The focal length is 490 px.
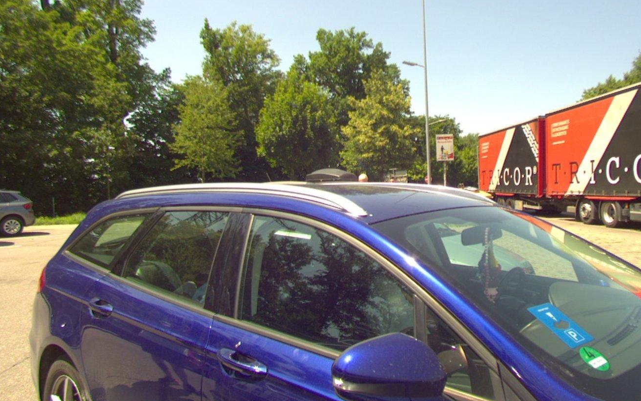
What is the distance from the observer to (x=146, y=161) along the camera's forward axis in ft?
127

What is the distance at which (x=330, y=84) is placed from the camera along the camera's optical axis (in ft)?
227

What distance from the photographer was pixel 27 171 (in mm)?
28206

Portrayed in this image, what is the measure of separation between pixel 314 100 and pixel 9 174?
19.5 m

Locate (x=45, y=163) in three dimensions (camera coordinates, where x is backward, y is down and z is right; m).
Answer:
(-30.70, -2.20, -16.53)

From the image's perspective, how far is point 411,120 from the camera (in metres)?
24.0

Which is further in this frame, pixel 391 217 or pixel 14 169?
pixel 14 169

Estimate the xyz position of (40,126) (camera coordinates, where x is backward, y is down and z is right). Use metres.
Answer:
(-30.27, -4.30, -16.67)

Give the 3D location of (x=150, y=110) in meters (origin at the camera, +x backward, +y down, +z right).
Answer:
(-38.99, -6.82, -13.20)

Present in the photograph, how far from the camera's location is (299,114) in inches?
1375

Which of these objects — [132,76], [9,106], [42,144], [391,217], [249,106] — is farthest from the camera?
[249,106]

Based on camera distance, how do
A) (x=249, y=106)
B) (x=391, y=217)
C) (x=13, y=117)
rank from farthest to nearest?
1. (x=249, y=106)
2. (x=13, y=117)
3. (x=391, y=217)

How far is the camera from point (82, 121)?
27423 mm

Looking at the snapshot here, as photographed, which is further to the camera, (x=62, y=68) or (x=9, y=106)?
(x=9, y=106)

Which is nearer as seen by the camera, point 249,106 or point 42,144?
point 42,144

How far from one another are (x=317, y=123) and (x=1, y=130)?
18601 mm

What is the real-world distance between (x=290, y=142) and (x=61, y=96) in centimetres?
1470

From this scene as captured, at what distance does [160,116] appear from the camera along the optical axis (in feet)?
130

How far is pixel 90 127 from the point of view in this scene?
28.2 m

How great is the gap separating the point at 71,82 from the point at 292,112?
13.6 m

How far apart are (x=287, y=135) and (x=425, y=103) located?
11.3m

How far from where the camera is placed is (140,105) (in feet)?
135

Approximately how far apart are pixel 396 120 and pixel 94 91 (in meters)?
17.8
